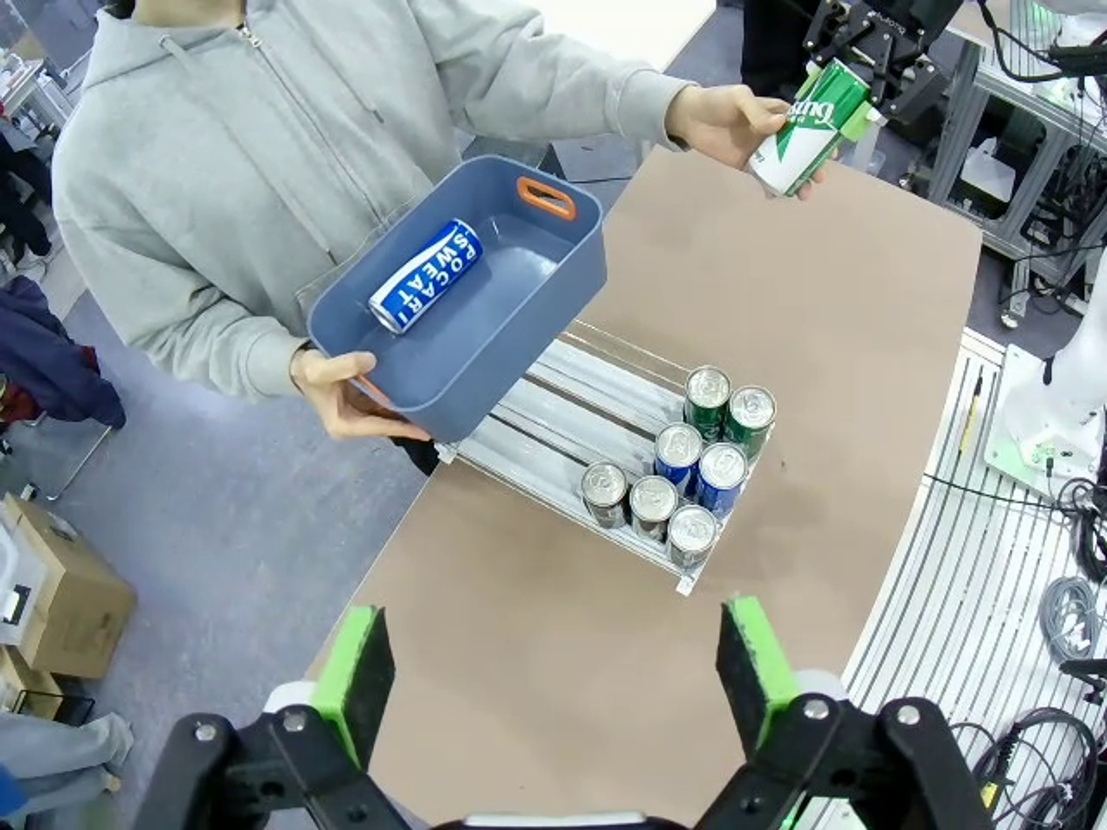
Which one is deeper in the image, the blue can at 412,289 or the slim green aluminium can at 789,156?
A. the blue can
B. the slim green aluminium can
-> A
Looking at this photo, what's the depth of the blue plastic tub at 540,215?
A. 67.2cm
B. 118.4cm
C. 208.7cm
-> A
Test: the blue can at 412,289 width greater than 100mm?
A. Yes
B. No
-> B
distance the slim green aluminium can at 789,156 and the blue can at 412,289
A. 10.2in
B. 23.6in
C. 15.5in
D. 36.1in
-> C
